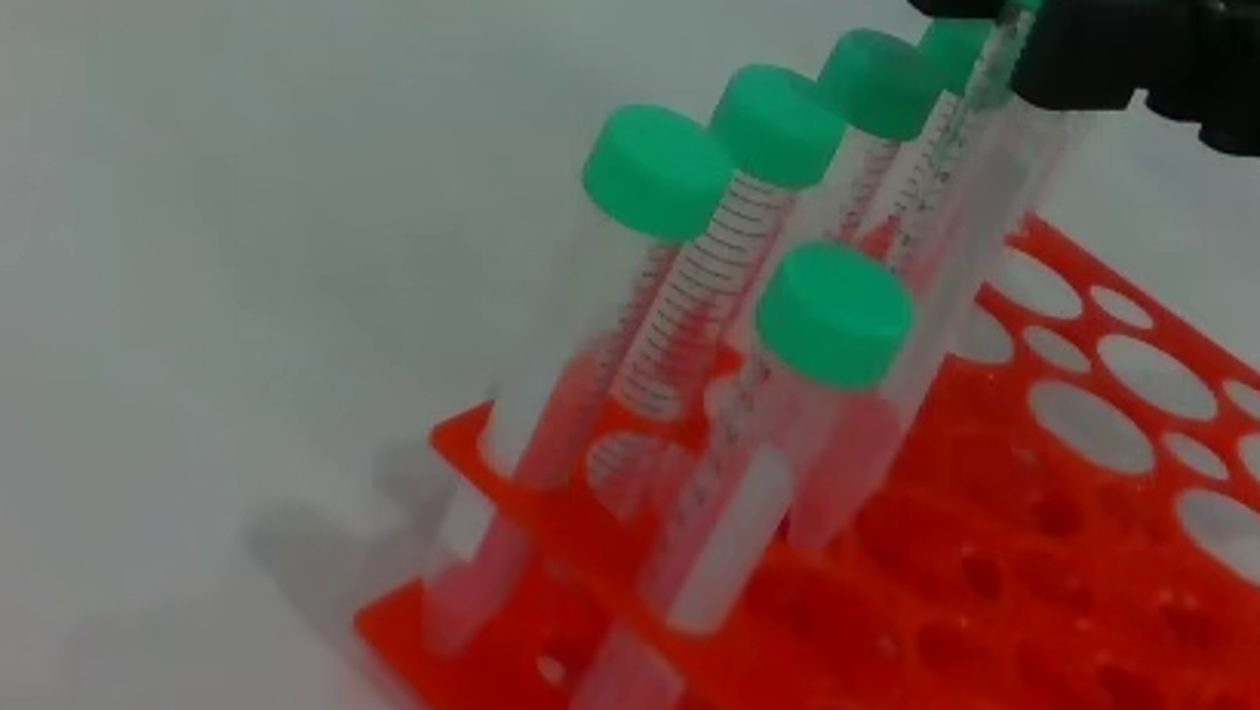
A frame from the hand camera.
If arms enter from the left and right edges of the photo and the nearer arm always does the grasp, should the left arm take the cap @ (831, 318)? No
Starting a slow upward pan at the bottom of the picture, which would a viewer see before the other: the cap @ (831, 318) or the test tube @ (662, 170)? The cap
